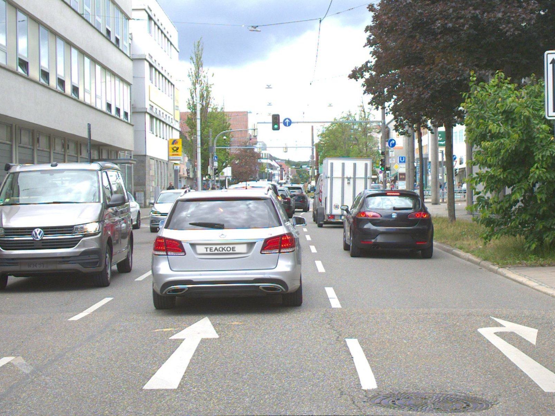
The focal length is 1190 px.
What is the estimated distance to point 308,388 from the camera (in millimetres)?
8855

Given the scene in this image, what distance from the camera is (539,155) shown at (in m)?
21.6

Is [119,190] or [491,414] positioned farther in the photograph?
[119,190]

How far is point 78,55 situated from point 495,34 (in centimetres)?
2851

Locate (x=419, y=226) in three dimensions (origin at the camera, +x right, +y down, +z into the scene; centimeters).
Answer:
(290, 37, 2417)

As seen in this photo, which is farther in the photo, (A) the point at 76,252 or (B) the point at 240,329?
(A) the point at 76,252

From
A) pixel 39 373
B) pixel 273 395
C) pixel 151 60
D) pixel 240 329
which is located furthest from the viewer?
pixel 151 60

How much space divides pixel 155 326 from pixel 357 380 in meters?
4.47

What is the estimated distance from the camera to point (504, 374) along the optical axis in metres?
9.53

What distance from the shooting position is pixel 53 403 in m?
8.42

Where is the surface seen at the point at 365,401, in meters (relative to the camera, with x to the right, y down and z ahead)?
(0.62, 1.35, 8.34)

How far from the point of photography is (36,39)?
4437 cm

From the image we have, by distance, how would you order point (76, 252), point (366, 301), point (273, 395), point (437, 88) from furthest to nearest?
point (437, 88), point (76, 252), point (366, 301), point (273, 395)

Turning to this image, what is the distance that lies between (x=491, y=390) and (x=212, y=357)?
9.06 feet

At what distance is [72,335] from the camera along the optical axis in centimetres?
1228

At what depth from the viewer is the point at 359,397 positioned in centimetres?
848

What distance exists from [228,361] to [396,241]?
1409cm

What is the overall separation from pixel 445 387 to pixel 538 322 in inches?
186

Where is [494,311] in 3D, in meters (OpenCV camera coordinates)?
(2.67, 1.26, 14.60)

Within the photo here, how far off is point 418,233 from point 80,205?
26.5ft

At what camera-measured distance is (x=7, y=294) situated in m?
17.9

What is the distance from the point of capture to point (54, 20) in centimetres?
4622

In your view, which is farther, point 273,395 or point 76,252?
point 76,252
